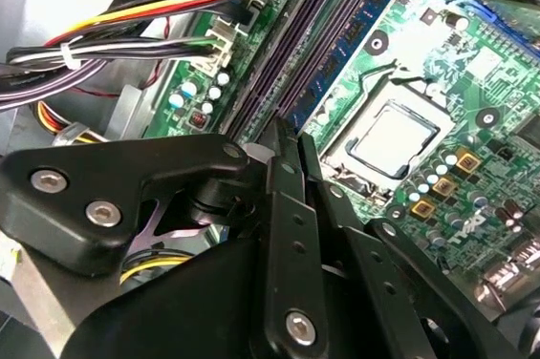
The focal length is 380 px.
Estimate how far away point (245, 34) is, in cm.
18.1
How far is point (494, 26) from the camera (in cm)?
17.5
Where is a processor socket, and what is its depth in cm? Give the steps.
Position in the image: (399, 125)
Endpoints: (359, 177), (423, 94)
Size in pixels = √((423 - 359)² + (177 - 94)²) = 105 px
Physical size ≈ 5.6 cm
Depth = focal length × physical size / size in pixels = 380 × 5.6 / 105 = 20.3 cm
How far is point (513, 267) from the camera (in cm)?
24.5
